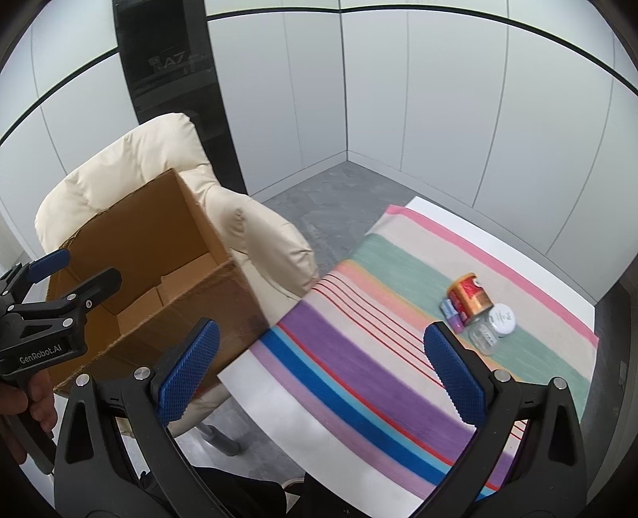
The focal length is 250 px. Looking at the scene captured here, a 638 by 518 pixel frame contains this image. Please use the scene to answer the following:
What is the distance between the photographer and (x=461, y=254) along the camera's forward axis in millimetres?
412

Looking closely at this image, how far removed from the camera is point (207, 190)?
1.700 feet

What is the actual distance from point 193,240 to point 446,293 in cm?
49.3

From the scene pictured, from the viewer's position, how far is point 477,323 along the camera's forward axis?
305 millimetres

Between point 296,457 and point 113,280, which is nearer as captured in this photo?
point 113,280

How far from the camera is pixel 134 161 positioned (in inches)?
17.75

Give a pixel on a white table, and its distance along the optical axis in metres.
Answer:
(279,403), 0.272 metres

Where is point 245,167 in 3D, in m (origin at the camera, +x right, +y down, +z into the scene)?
(-0.376, -0.424, 1.153)

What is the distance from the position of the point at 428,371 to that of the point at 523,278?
28.3 cm

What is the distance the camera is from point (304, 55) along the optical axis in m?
0.953

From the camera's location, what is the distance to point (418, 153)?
3.792 feet

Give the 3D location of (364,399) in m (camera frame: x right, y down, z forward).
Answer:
(0.056, 0.189, 0.268)

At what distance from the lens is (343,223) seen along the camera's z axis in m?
1.183

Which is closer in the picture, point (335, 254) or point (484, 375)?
point (484, 375)

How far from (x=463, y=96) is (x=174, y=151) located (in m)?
1.100

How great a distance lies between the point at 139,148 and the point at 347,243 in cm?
88.9

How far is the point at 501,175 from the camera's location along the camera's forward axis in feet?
2.772

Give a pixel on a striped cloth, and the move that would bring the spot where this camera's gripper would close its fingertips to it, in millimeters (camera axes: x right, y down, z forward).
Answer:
[359, 359], offset (52, 110, 178)

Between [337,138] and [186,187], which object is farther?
[337,138]
